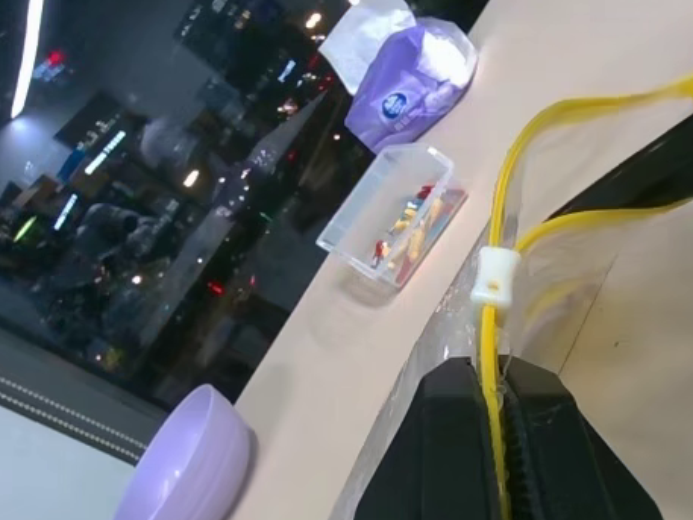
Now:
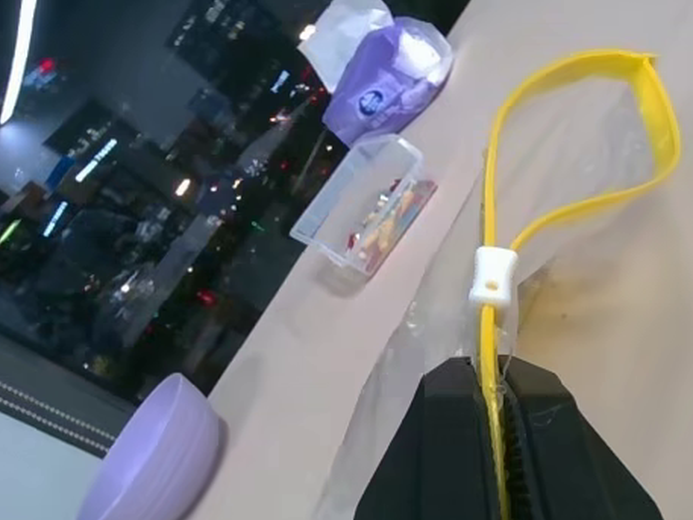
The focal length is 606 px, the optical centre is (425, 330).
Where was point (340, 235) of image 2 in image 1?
[365, 243]
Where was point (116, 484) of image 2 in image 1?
[150, 498]
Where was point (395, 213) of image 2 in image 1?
[424, 222]
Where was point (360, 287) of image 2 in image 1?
[390, 298]
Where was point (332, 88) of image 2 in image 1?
[354, 90]
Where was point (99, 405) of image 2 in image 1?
[119, 407]
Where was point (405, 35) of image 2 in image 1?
[428, 36]
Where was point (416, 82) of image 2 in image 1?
[440, 84]
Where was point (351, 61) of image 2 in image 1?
[373, 63]
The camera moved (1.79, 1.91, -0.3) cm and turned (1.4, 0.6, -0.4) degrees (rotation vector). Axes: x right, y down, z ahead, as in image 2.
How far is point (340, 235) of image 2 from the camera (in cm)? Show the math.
In image 1: (365, 243)
Lens distortion: small
Without the rotation = (365, 243) rotated by (-1.4, -0.6, 0.4) degrees = (359, 258)
Disparity in y = 258 − 235 = 23 px
Pixels from centre = 258 − 330 = -72 px
Depth = (focal length × move down − pixels from centre × move ahead) ÷ disparity = (606 × 1.91 − (-72) × (-0.3)) ÷ 23 = (1157.46 − 21.6) ÷ 23 = 1135.86 ÷ 23 = 49.4 cm
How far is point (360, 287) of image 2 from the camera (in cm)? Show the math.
In image 1: (390, 298)
Lens distortion: small
Without the rotation = (390, 298) rotated by (-1.4, -0.6, 0.4) degrees = (384, 313)
Disparity in y = 313 − 287 = 26 px
Pixels from centre = 313 − 330 = -17 px
Depth = (focal length × move down − pixels from centre × move ahead) ÷ disparity = (606 × 1.91 − (-17) × (-0.3)) ÷ 26 = (1157.46 − 5.1) ÷ 26 = 1152.36 ÷ 26 = 44.3 cm
